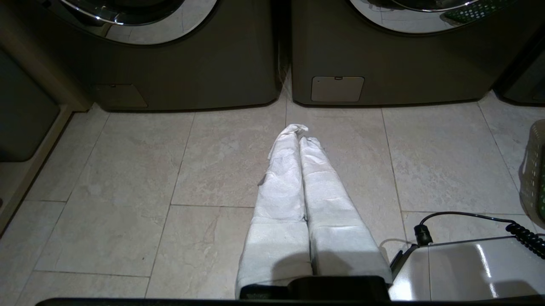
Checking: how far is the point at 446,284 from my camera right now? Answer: 0.47 m.
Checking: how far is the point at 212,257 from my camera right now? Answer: 0.76 m.
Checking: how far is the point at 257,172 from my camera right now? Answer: 0.90 m.
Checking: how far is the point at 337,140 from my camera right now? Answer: 0.94 m.
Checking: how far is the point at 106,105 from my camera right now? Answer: 1.04 m.
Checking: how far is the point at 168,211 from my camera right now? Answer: 0.85 m.
